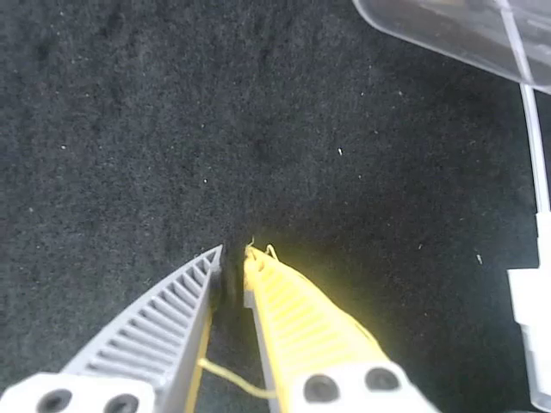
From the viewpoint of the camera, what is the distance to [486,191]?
0.474 ft

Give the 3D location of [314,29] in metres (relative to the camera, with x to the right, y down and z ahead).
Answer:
(0.019, -0.065, 0.149)

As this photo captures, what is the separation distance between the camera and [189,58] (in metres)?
0.150

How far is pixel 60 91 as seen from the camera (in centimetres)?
15.1

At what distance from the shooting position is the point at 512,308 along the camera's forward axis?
5.62 inches

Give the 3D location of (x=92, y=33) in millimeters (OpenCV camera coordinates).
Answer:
(-67, -65, 152)

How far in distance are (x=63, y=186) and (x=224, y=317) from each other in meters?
0.078

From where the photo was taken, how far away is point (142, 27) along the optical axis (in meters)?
0.151

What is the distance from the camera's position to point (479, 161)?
0.145m

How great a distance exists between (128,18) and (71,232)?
85mm

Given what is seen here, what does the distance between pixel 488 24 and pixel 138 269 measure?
6.29 inches

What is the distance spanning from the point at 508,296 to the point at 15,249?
0.599ft

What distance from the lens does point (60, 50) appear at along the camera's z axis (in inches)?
5.98

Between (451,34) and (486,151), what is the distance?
45mm

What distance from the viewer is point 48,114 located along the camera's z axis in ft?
0.494

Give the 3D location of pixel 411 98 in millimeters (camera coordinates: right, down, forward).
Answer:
(54, -38, 147)

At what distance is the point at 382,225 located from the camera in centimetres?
14.5

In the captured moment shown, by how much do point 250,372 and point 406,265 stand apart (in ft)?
0.226
